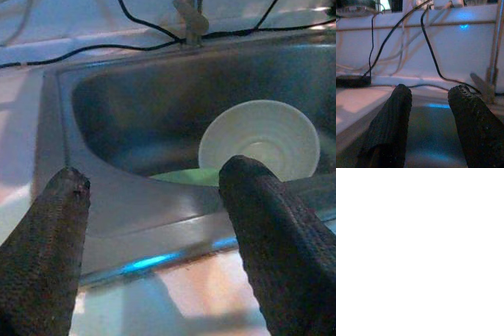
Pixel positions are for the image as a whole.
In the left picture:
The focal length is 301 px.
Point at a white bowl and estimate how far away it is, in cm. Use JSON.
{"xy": [259, 139], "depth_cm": 47.0}
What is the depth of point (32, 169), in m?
0.21
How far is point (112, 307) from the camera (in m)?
0.11
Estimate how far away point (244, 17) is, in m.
0.58
